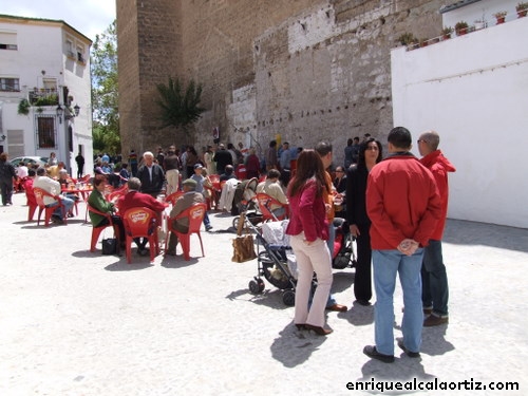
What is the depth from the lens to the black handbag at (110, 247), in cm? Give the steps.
Edge pixels: (109, 237), (109, 255)
Actual size across the line of sight ≈ 25.4 cm
Size in the image = 255 - 237 = 18 px
Focal length ≈ 510 px
Depth = focal length · actual size / size in the image = 510 · 25.4 / 18 = 719.7 cm
